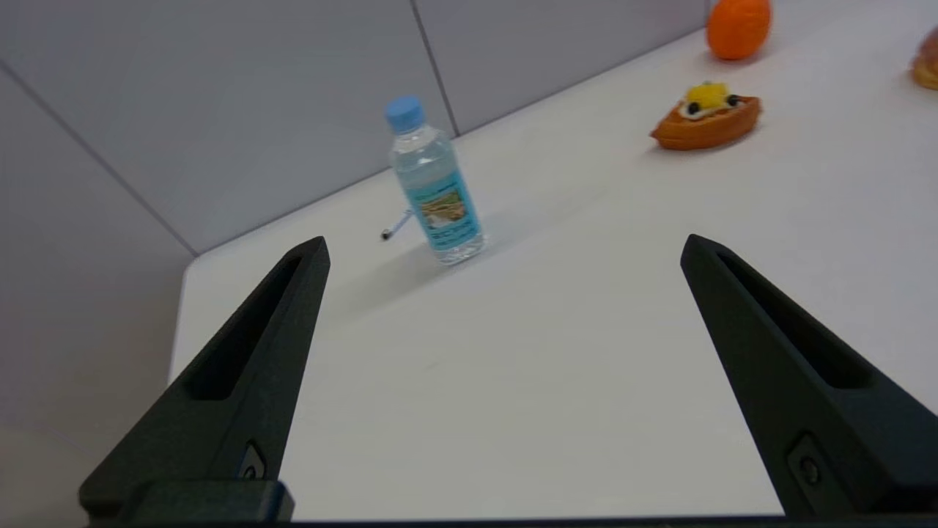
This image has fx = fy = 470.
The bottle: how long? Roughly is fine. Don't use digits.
Seventeen centimetres.
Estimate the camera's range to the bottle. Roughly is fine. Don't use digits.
Forty-one centimetres.
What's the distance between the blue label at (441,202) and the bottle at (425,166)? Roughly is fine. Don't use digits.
Four centimetres.
